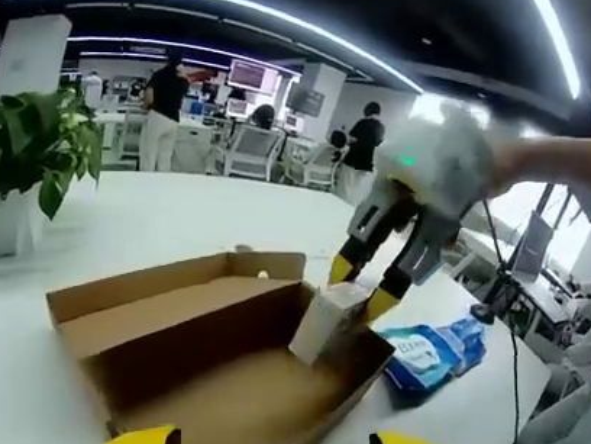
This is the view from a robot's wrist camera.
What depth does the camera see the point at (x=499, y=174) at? 0.234m
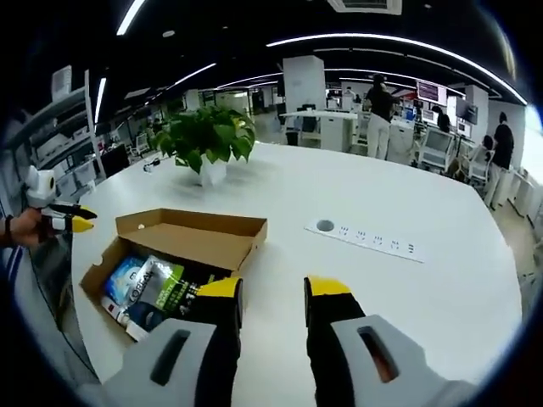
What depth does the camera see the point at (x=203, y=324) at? 0.056m
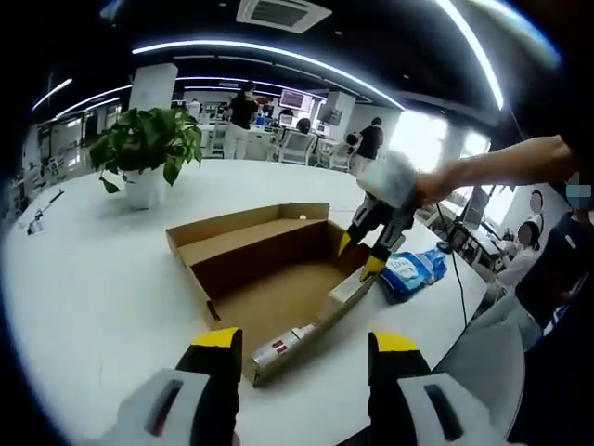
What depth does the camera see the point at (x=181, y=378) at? 0.049m
